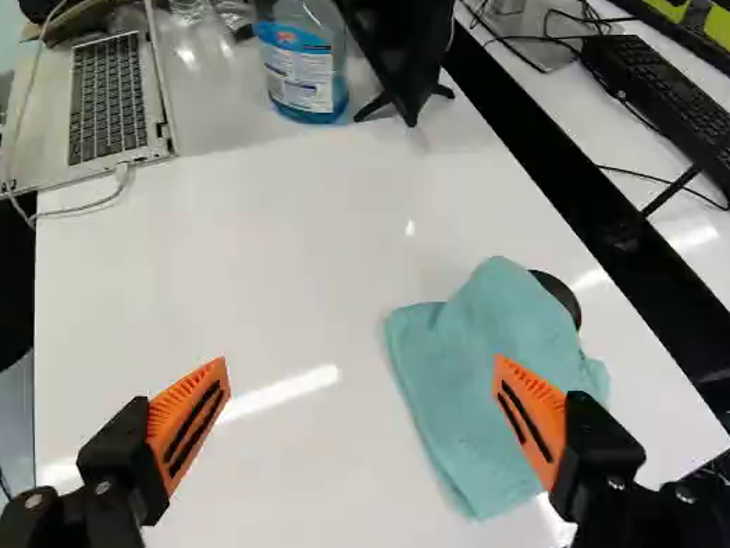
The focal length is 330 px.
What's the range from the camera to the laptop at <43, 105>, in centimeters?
47.0

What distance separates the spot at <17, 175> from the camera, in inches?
16.1

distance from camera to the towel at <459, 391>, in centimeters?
29.2

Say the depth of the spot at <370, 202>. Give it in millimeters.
418

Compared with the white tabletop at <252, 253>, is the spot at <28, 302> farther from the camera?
yes

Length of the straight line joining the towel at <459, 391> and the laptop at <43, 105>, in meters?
0.669

